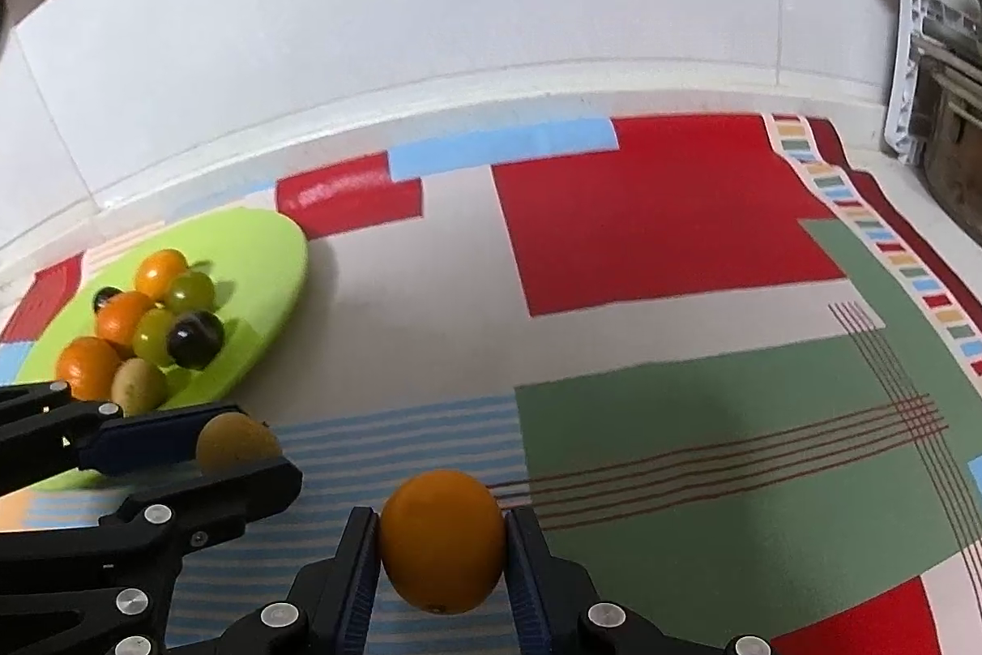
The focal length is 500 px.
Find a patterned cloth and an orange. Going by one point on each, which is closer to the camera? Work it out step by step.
Patterned cloth: pixel (677, 251), depth ≈ 22.2 cm
Orange: pixel (442, 541), depth ≈ 10.3 cm
Compare the depths: 10.3 < 22.2
Closer to the camera: orange
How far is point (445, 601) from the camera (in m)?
0.104
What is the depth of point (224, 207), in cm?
33.0
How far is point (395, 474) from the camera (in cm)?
17.1
